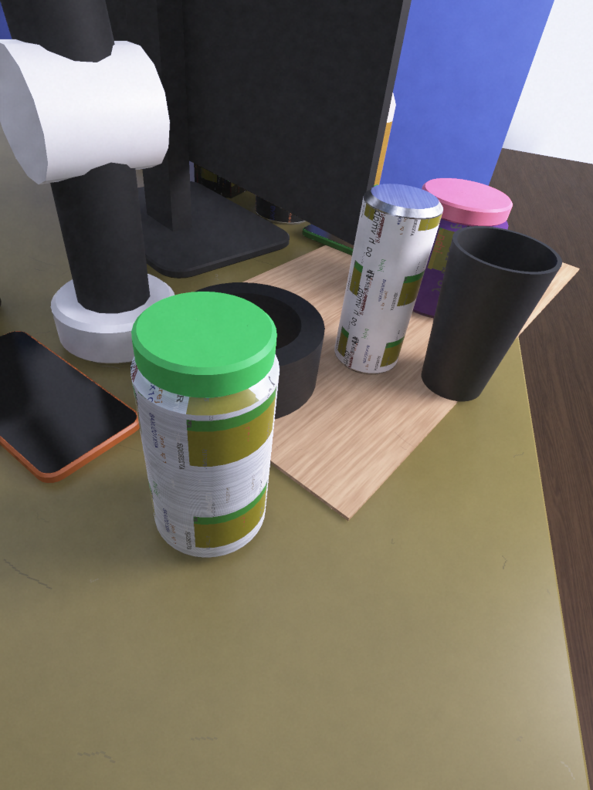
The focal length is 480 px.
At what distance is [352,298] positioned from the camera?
13.80 inches

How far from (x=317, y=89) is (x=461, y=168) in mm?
715

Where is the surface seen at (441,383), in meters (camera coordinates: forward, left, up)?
(0.367, -0.111, 0.009)

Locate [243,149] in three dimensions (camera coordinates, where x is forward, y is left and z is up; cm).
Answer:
(43.3, 4.8, 22.2)

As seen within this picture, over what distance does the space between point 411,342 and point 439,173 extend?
0.698 metres

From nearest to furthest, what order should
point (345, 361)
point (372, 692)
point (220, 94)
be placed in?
1. point (372, 692)
2. point (345, 361)
3. point (220, 94)

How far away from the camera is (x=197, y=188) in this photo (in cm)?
63.6

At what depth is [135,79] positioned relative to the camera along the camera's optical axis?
0.898 ft

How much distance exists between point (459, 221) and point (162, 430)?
0.322 meters

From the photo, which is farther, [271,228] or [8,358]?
[271,228]

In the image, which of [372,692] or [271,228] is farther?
[271,228]

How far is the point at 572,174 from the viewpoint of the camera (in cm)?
387.5

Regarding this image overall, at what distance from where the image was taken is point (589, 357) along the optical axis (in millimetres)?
1869

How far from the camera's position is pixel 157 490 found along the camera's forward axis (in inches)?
8.92

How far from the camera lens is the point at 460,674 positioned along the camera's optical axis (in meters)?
0.227

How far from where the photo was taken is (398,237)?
1.004 ft

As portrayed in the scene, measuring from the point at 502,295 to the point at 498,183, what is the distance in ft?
12.347
